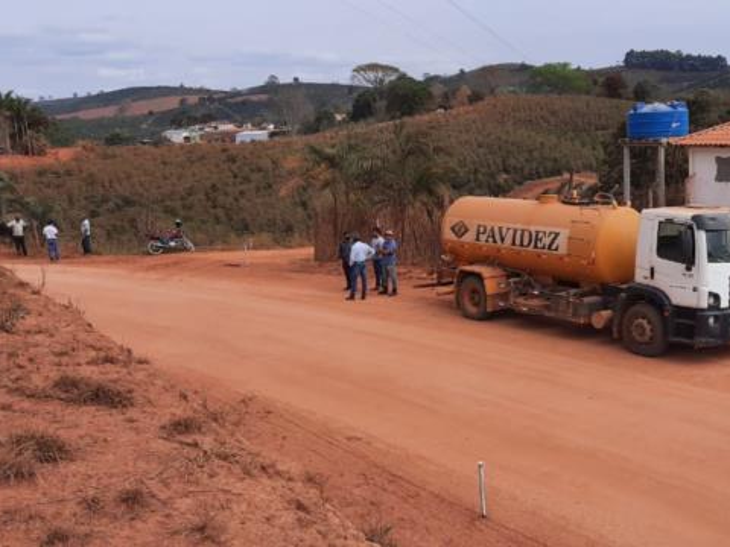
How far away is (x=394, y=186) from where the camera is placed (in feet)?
82.8

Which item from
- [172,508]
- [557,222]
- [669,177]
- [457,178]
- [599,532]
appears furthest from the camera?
[669,177]

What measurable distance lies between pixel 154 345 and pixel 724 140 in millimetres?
19203

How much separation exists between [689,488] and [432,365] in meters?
5.80

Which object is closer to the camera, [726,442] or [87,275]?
[726,442]

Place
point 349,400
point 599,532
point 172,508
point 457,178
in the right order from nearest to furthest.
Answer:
point 172,508, point 599,532, point 349,400, point 457,178

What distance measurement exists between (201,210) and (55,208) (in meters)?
8.64

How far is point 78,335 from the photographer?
39.9 feet

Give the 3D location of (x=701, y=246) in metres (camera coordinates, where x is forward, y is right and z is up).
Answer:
(13.80, 5.24, 0.42)

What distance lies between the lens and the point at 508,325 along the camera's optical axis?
57.8ft

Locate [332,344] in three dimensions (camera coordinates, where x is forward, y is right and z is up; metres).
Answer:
(16.28, -0.57, -1.25)

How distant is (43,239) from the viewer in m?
35.8

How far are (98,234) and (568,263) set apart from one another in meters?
34.0

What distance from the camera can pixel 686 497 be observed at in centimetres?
909

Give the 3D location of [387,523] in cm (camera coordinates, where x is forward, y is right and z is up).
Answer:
(866, 21, -237)

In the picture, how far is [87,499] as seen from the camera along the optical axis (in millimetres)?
6693

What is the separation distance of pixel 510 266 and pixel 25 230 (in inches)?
872

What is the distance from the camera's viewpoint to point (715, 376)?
1332 cm

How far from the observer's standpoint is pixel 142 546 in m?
6.11

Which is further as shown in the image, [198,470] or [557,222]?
[557,222]

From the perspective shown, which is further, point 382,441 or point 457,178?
point 457,178

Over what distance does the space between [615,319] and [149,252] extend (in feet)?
73.0

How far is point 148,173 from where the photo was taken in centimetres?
5688
